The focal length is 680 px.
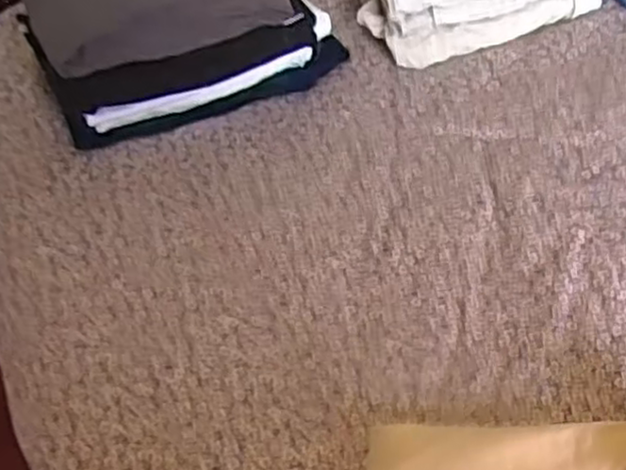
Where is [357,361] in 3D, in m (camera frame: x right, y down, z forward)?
(0.040, 0.113, 0.609)

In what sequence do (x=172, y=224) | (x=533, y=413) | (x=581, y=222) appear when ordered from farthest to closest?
(x=172, y=224), (x=581, y=222), (x=533, y=413)

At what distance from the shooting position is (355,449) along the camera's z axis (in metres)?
0.55

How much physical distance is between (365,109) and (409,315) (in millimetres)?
290

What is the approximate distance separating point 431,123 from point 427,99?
0.04m

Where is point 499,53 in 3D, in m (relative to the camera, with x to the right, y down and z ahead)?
(0.231, -0.218, 0.861)

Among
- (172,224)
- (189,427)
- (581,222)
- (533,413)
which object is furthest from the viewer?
(172,224)

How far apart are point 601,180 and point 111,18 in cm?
51.7

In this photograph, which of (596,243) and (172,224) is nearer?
(596,243)

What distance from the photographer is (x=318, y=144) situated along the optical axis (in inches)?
31.34

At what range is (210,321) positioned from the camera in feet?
2.18

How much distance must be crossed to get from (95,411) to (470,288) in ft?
1.13

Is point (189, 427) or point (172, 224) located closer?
point (189, 427)

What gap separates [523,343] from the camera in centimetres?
58.3

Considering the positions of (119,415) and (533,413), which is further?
(119,415)

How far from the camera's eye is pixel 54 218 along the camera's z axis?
780mm

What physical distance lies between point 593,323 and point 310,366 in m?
0.26

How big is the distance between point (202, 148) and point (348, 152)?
159 millimetres

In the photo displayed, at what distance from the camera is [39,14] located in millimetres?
807

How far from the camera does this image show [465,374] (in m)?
0.58

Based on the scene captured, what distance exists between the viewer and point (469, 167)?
741 millimetres

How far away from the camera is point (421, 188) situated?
0.73 meters

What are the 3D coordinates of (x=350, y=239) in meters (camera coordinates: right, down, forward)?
(0.040, 0.006, 0.702)
